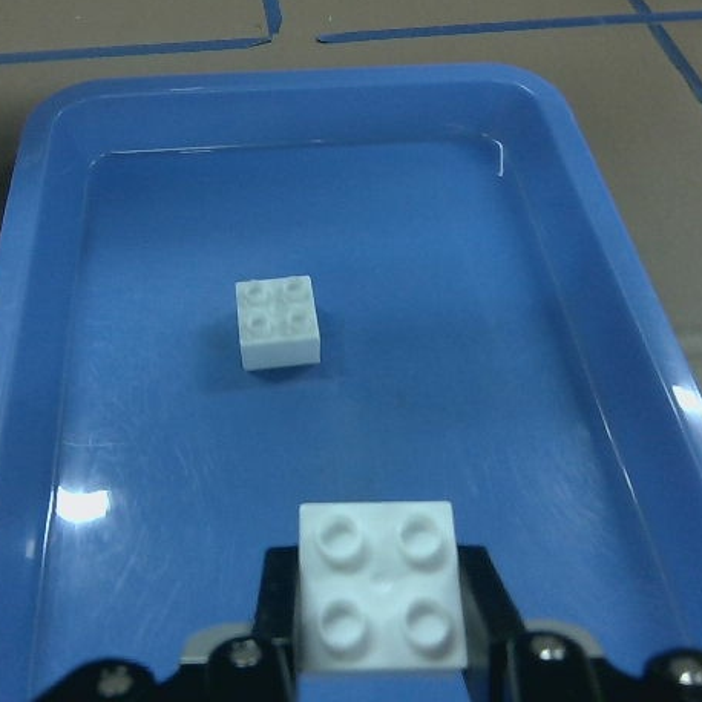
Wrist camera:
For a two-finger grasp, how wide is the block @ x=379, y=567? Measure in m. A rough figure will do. 0.03
